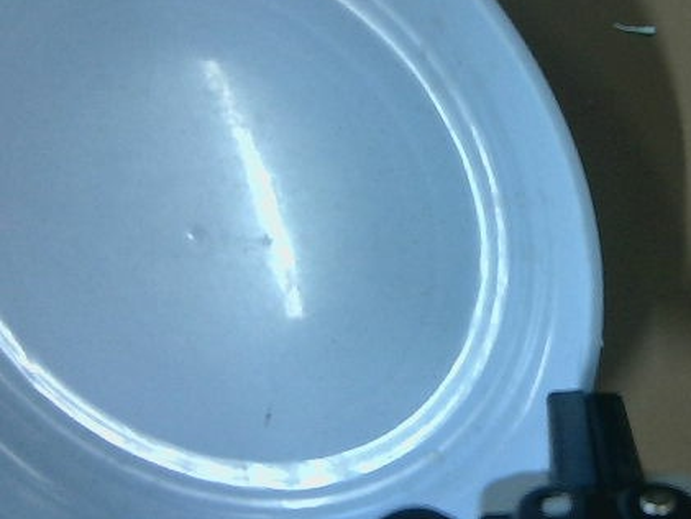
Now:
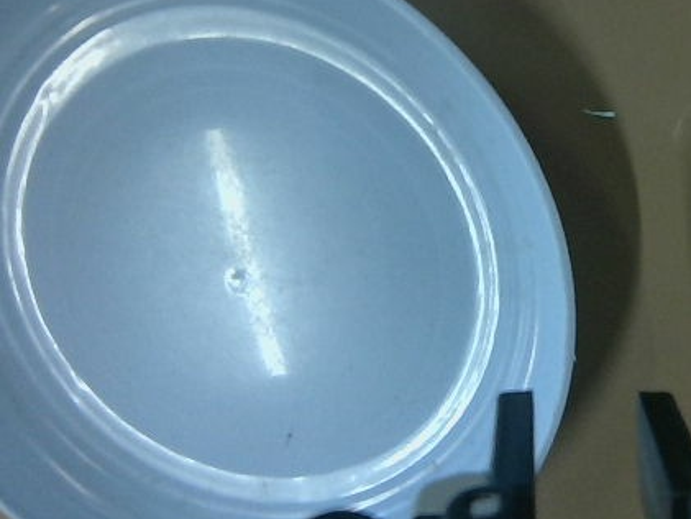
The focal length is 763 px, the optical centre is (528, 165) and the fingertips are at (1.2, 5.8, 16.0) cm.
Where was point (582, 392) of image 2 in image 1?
[609, 378]
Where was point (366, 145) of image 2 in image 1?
[338, 73]
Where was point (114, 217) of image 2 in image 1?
[46, 164]
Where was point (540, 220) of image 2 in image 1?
[558, 170]
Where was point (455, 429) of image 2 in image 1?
[459, 413]
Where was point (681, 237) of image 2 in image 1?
out of view
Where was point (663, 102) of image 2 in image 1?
out of view
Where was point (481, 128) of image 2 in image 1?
[480, 50]
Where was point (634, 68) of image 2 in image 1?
out of view
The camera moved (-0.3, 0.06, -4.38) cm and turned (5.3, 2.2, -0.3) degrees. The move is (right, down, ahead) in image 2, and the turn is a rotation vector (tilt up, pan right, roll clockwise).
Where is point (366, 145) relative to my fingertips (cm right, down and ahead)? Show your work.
Match in image 1: (338, 73)
Lens distortion: small
With the camera's turn undone = (338, 73) rotated by (-5.3, -2.2, 0.3) degrees = (308, 142)
Disparity in x = 308 - 366 = -58 px
Pixels from centre = 308 - 528 = -220 px
Depth = (focal length * move right - pixels from centre * move ahead) / disparity = (763 * (-0.3) - (-220) * (-4.38)) / (-58) = (-228.9 - 963.6) / (-58) = -1192.5 / (-58) = 20.6 cm
Right of the camera = (x - centre x) * depth / focal length = (366 - 528) * 20.6 / 763 = -4.4 cm
Down from the camera = (y - centre y) * depth / focal length = (145 - 165) * 20.6 / 763 = -0.5 cm
Offset = (right, down, depth) - fingertips = (-4.4, -0.5, 20.6) - (1.2, 5.8, 16.0) = (-5.6, -6.3, 4.6) cm
Between the fingers? no
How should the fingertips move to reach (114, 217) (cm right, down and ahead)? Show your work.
Match in image 1: (46, 164)
Lens distortion: small
With the camera's turn undone = (46, 164) rotated by (-5.3, -2.2, 0.3) degrees = (2, 233)
Disparity in x = 2 - 114 = -112 px
Pixels from centre = 2 - 528 = -526 px
Depth = (focal length * move right - pixels from centre * move ahead) / disparity = (763 * (-0.3) - (-526) * (-4.38)) / (-112) = (-228.9 - 2303.88) / (-112) = -2532.78 / (-112) = 22.6 cm
Right of the camera = (x - centre x) * depth / focal length = (114 - 528) * 22.6 / 763 = -12.3 cm
Down from the camera = (y - centre y) * depth / focal length = (217 - 165) * 22.6 / 763 = 1.5 cm
Offset = (right, down, depth) - fingertips = (-12.3, 1.5, 22.6) - (1.2, 5.8, 16.0) = (-13.5, -4.3, 6.6) cm
Between the fingers? no
